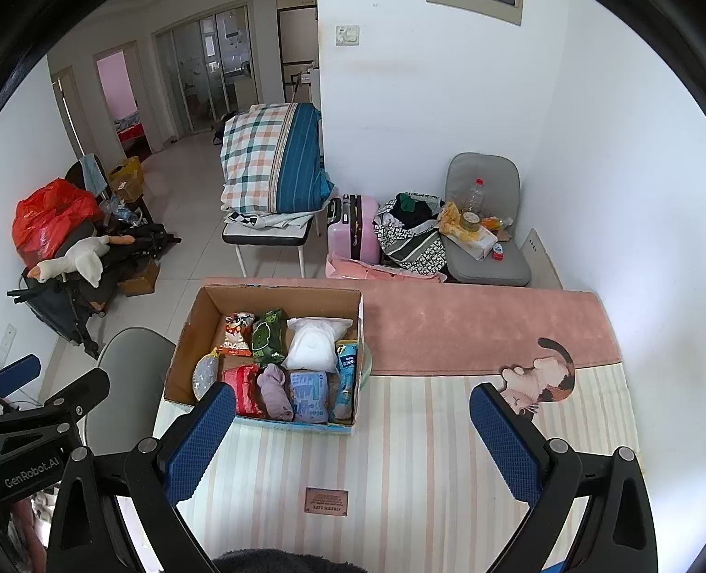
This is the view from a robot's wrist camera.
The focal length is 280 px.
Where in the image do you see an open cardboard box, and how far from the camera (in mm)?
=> [184, 331], 484 millimeters
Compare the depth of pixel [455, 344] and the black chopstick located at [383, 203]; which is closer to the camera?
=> I can't see the black chopstick here.
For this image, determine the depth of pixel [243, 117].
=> 1205 millimeters from the camera.
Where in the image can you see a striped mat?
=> [422, 450]
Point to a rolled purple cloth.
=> [276, 393]
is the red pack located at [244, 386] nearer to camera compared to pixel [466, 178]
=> Yes.
